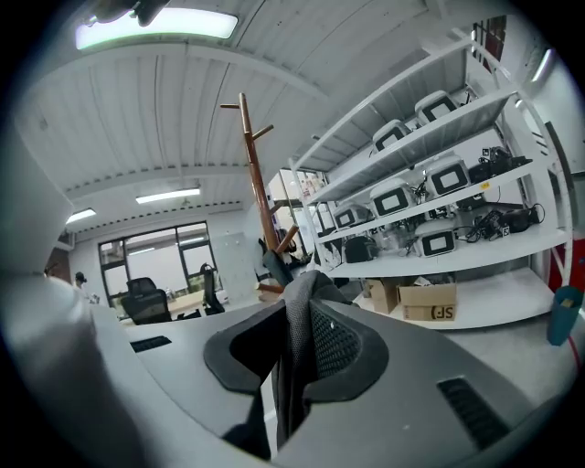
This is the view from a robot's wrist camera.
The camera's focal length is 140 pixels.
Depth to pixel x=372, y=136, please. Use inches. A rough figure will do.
Close to 45 inches.
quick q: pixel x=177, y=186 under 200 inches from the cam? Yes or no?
Yes
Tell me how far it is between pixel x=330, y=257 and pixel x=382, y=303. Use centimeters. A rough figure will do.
approx 74 centimeters
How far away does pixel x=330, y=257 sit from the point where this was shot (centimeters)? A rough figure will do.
About 156 centimeters from the camera.
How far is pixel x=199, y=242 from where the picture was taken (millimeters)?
It's roughly 3595 millimeters from the lens.
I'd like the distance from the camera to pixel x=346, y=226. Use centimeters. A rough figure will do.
Approximately 129 centimeters.
